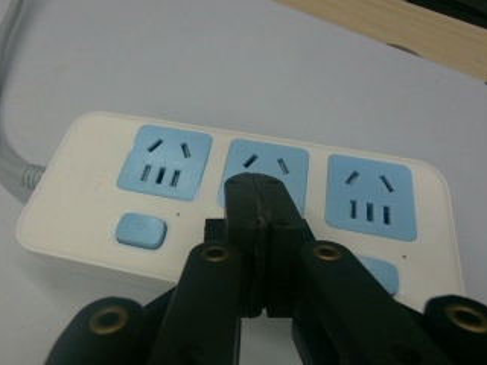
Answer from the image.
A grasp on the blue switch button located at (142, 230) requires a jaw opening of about 0.012 m.
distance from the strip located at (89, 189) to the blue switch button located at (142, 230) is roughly 0.031 m
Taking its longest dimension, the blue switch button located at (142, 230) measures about 0.018 m.
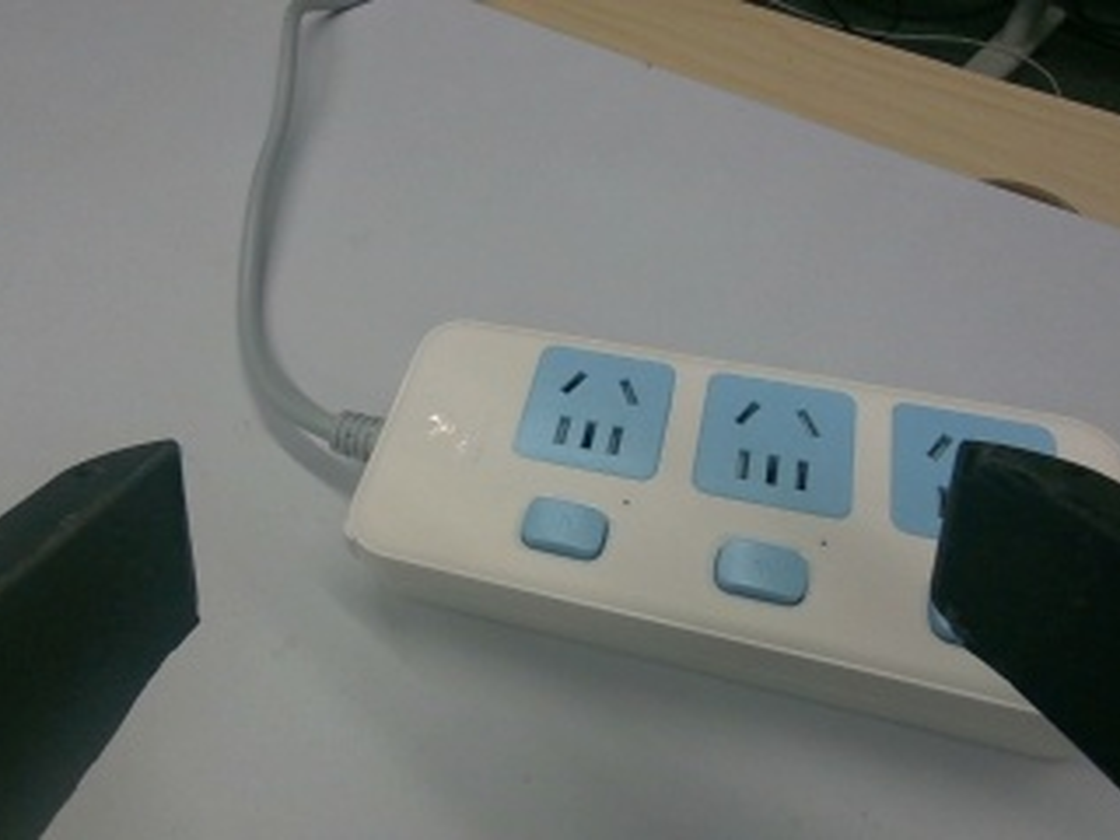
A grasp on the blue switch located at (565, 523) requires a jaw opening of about 0.012 m.
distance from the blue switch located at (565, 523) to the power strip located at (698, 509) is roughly 0.030 m
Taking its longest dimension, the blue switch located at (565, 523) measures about 0.019 m.
